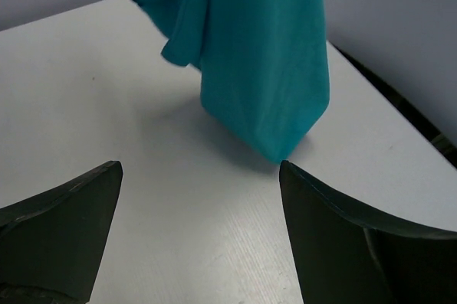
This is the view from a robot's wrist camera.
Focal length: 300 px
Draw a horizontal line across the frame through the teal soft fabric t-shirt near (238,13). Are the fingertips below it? Yes.
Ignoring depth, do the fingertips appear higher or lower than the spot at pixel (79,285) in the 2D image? Higher.
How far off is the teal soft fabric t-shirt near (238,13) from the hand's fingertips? 22.4 cm.
